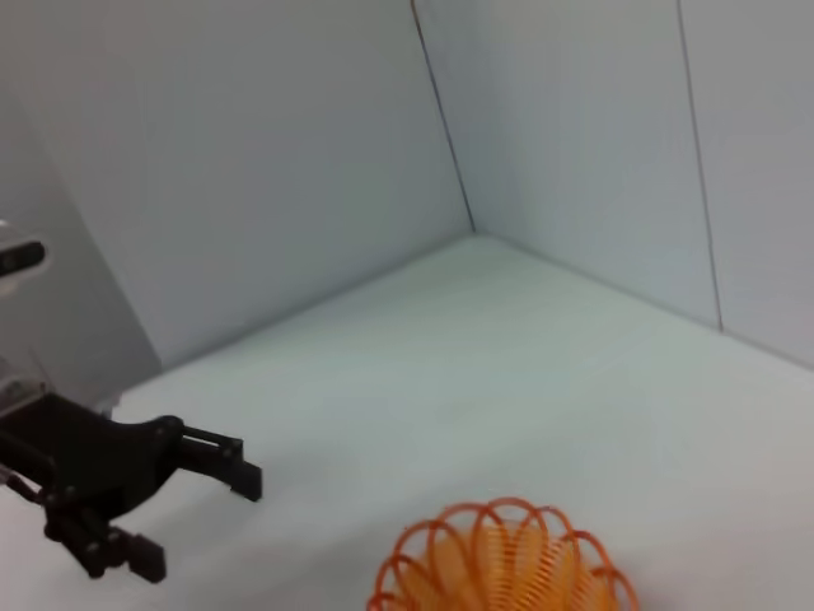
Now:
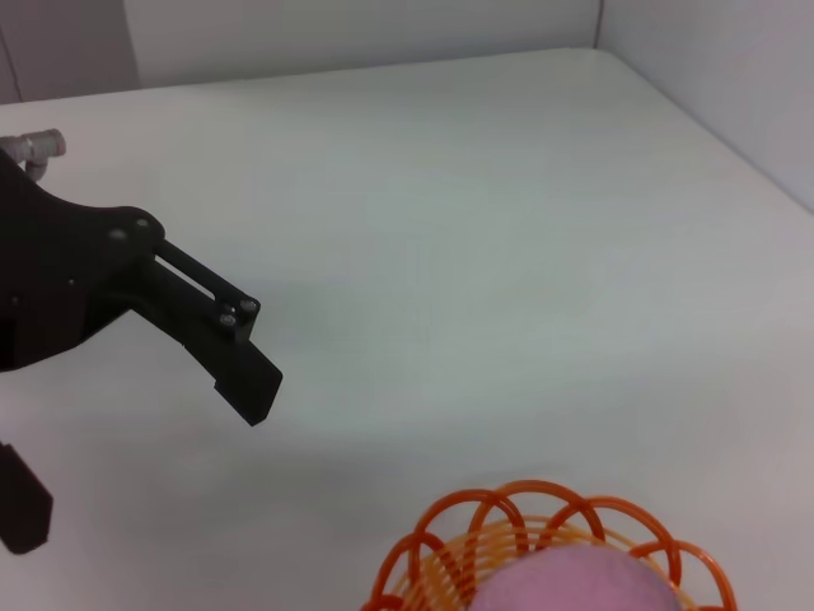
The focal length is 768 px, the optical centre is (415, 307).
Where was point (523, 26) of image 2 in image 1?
[419, 236]
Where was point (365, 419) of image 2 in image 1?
[364, 522]
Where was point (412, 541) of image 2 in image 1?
[392, 560]
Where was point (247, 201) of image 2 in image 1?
[257, 418]
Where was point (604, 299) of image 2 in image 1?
[505, 398]
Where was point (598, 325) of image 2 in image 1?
[503, 415]
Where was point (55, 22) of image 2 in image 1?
[83, 346]
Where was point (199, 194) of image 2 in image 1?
[223, 425]
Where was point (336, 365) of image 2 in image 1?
[339, 498]
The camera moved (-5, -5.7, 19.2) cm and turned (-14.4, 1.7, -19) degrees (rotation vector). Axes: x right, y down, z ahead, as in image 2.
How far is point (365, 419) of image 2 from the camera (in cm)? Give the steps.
Same point in image 1: (364, 522)
Lens distortion: small
Corrected for the turn = (364, 522) rotated by (14.4, -1.7, 19) degrees = (309, 297)
Shift in y = 297 − 419 = -122 px
Pixels from centre = 297 − 307 = -10 px
Depth = (focal length × move down − pixels from centre × move ahead) ÷ shift = (768 × (-5.7) − (-10) × 19.2) ÷ (-122) = (-4377.6 − (-192)) ÷ (-122) = -4185.6 ÷ (-122) = 34.3 cm
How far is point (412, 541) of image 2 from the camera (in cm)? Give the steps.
Same point in image 1: (392, 560)
Lens distortion: small
Corrected for the turn = (392, 560) rotated by (14.4, -1.7, 19) degrees = (324, 338)
Shift in y = 338 − 541 = -203 px
Pixels from centre = 338 − 307 = 31 px
Depth = (focal length × move down − pixels from centre × move ahead) ÷ shift = (768 × (-5.7) − 31 × 19.2) ÷ (-203) = (-4377.6 − 595.2) ÷ (-203) = -4972.8 ÷ (-203) = 24.5 cm
